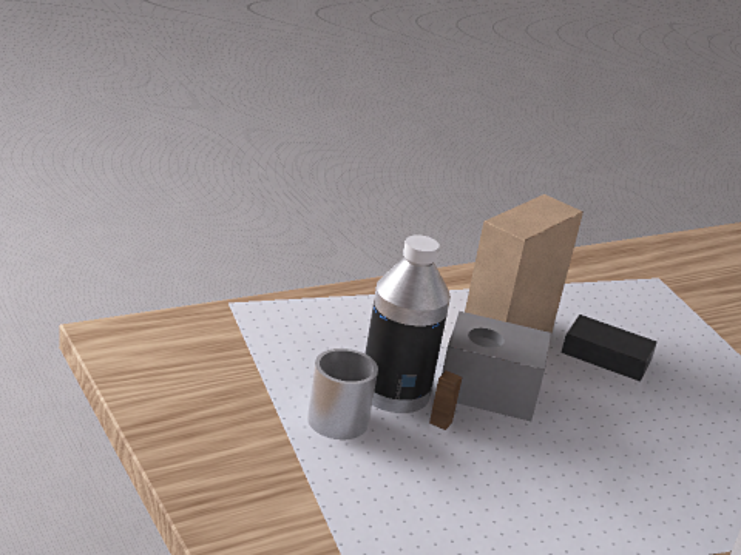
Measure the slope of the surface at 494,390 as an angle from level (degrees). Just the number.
90

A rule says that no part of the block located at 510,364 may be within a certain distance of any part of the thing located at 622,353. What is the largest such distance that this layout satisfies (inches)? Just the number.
2.7

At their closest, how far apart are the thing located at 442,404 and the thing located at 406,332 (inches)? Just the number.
0.6

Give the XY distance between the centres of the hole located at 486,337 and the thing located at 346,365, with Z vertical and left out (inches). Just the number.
5.9

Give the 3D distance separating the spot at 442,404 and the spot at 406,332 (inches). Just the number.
3.0

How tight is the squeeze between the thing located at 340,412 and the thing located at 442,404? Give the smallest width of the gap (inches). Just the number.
2.2

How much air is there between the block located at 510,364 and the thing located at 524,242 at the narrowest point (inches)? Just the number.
0.2

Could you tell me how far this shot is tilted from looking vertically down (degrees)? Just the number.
61

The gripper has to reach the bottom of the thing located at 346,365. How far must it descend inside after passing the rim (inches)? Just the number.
2.1

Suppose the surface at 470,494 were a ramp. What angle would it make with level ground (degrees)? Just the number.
0

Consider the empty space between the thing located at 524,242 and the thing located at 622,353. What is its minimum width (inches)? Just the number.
0.8

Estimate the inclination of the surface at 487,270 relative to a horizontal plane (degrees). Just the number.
90

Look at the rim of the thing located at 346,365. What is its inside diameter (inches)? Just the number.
1.9

